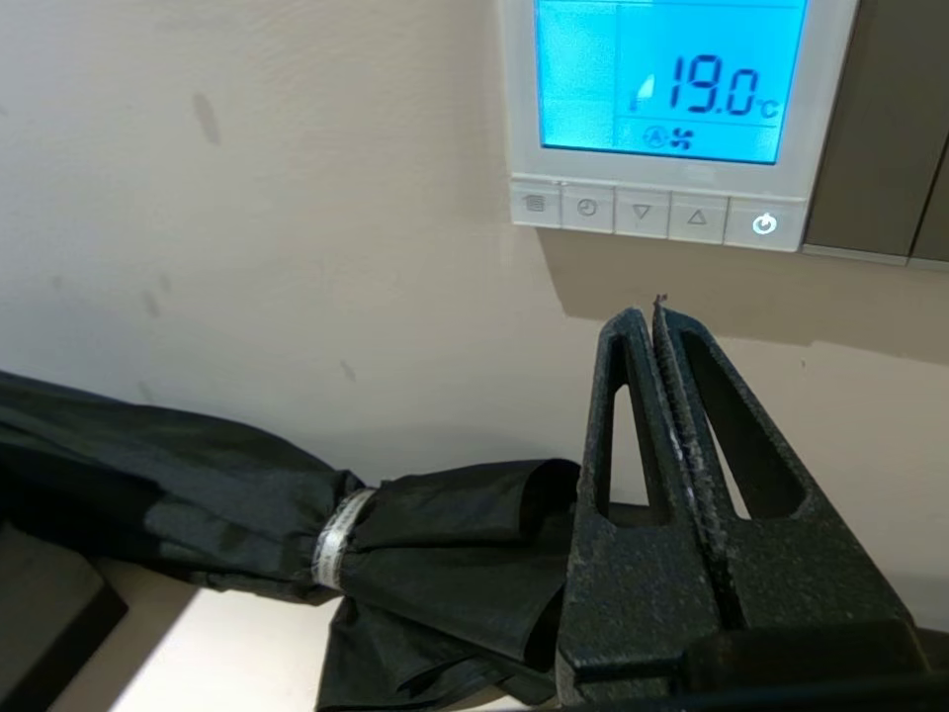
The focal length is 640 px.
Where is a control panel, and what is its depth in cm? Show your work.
Position in the image: (823, 119)
Opposite edges: (508, 126), (828, 126)
Apparent size = 828 - 508 = 320 px
Real size ≈ 8.4 cm
Depth = focal length × real size / apparent size = 640 × 8.4 / 320 = 16.8 cm
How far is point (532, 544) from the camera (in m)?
0.238
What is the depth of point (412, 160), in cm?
21.1
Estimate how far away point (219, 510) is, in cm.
26.3
